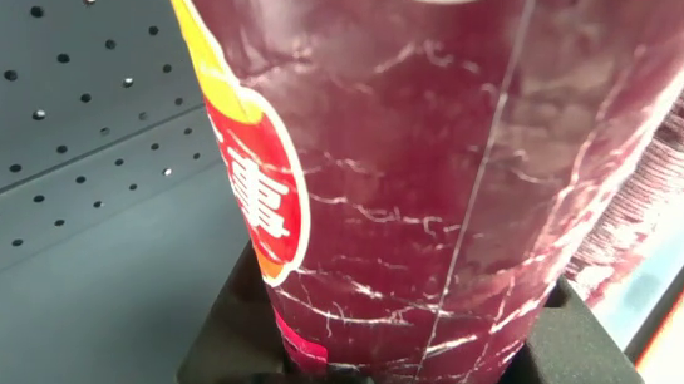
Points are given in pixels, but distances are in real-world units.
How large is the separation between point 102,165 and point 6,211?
0.184 feet

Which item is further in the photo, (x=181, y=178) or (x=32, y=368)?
(x=181, y=178)

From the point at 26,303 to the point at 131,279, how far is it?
5.8 cm

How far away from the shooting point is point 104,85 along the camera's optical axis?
9.36 inches

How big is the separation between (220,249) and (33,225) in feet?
0.37

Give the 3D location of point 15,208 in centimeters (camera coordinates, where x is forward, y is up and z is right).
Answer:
(24.3, -1.0, -19.2)

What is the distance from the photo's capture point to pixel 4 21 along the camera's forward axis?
192 millimetres

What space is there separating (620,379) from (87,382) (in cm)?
24.9

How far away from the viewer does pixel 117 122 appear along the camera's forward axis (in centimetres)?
25.5

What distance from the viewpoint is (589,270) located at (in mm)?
201

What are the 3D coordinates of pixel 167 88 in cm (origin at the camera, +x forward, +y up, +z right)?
(26.4, 6.6, -11.1)

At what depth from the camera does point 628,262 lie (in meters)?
0.19

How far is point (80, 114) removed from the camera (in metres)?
0.24

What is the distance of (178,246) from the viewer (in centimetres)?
27.8

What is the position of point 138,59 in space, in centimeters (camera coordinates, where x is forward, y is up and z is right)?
(24.1, 7.7, -11.8)

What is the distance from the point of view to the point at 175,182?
30.8 centimetres

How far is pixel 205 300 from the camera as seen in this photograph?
0.831 feet

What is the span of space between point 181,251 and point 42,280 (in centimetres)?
8.3

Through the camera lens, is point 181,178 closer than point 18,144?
No

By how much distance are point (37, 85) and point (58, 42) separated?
2.6 cm

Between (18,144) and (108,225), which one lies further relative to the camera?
(108,225)
